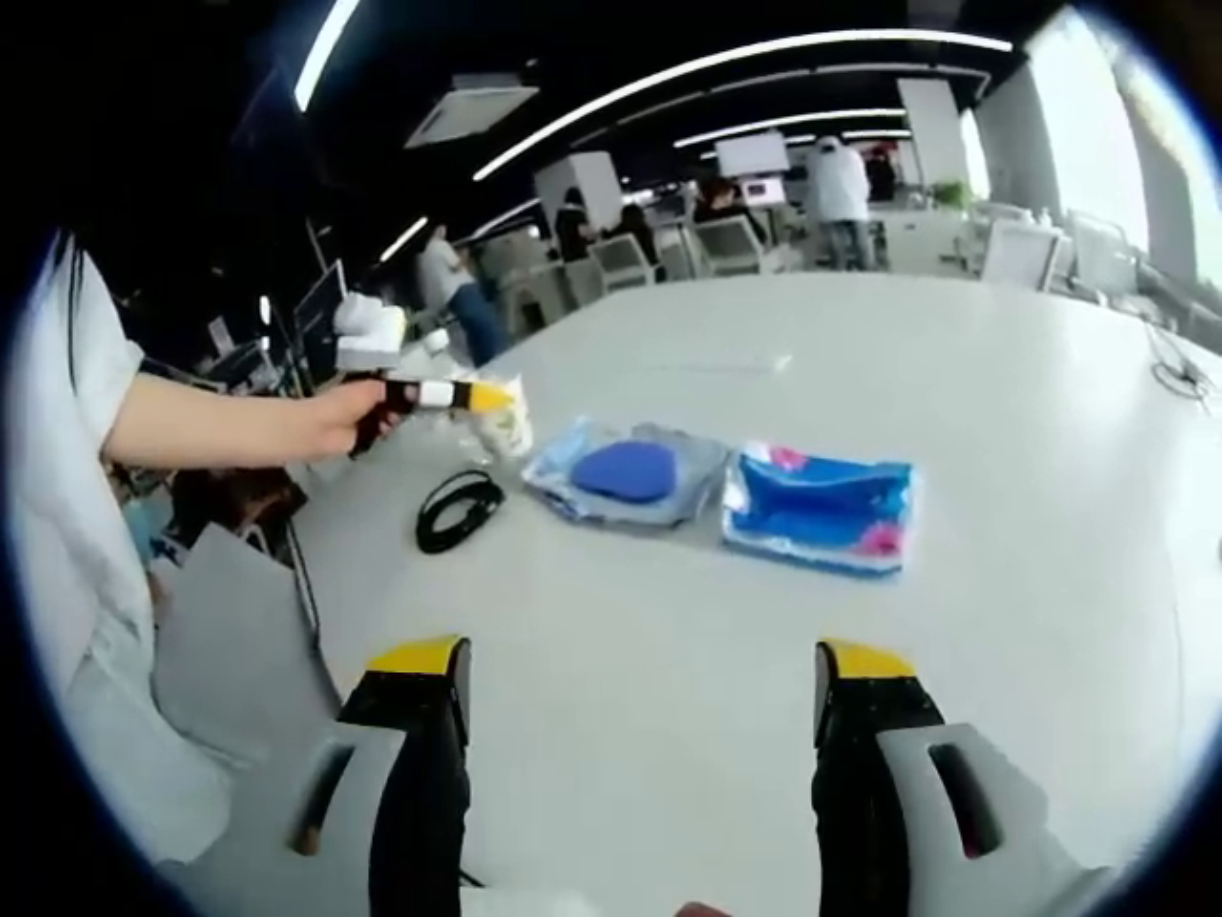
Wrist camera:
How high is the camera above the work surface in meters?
0.216

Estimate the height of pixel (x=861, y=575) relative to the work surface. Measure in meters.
0.000

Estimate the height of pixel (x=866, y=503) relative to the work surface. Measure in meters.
0.015

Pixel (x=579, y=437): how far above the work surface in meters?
0.018

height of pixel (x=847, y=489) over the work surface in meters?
0.029

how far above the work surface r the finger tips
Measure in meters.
0.100

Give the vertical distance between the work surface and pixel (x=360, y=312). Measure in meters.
0.239

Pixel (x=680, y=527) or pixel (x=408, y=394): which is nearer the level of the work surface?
pixel (x=680, y=527)

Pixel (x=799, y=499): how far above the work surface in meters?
0.020

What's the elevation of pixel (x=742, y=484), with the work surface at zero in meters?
0.028

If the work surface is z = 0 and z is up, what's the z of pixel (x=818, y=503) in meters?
0.017

